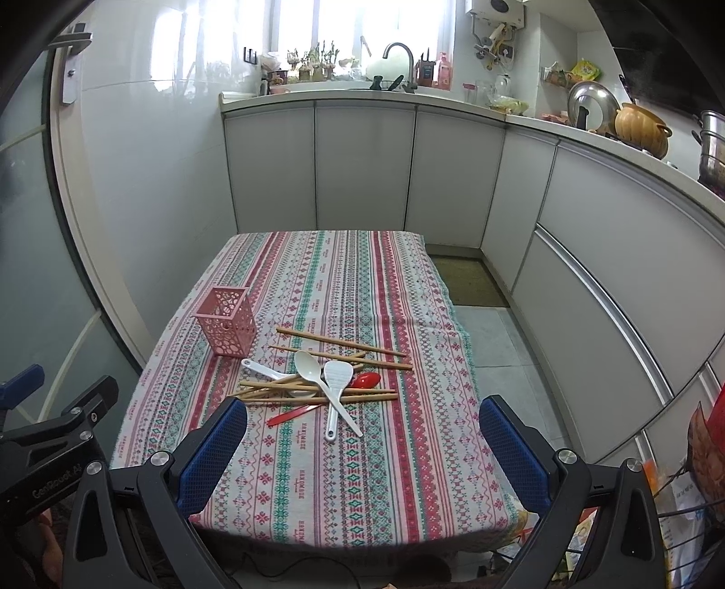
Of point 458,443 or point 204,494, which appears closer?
point 204,494

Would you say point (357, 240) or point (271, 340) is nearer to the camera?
point (271, 340)

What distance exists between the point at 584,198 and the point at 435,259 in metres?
0.859

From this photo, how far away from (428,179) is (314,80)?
0.967 meters

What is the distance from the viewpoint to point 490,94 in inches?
42.53

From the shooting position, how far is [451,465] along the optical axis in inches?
13.24

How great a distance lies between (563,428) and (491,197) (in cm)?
102.7

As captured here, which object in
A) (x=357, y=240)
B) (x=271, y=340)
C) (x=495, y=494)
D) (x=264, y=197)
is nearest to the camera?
(x=495, y=494)

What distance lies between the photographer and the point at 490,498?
0.295 m

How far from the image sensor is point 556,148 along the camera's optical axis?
614 millimetres

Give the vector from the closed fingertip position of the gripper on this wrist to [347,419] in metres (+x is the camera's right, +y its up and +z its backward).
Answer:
(-0.025, -0.107, -0.249)

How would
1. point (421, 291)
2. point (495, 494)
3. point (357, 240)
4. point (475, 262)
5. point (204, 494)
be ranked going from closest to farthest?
point (204, 494)
point (495, 494)
point (421, 291)
point (357, 240)
point (475, 262)

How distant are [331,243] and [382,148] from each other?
1.829 ft

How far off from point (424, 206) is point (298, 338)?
3.136ft

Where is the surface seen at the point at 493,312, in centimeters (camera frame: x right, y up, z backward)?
(53.9, 2.5, -108.1)

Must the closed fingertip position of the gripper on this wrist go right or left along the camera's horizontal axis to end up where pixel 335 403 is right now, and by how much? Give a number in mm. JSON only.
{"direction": "left", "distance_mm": 42}

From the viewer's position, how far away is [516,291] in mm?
996

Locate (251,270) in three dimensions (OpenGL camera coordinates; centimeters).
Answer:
(-28.5, 12.1, -66.2)

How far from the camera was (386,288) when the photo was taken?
0.625 m

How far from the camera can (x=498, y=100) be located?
3.226ft

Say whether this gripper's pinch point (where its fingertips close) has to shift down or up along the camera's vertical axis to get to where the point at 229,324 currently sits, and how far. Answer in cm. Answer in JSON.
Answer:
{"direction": "up", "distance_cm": 2.7}

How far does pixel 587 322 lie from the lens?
58.5 cm

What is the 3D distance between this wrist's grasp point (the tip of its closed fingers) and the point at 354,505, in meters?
0.260

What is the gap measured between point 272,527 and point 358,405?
221 millimetres

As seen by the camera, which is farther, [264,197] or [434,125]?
[264,197]

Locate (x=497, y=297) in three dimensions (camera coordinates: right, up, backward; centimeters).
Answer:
(60.4, 9.4, -116.2)

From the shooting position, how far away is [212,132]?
0.811 meters
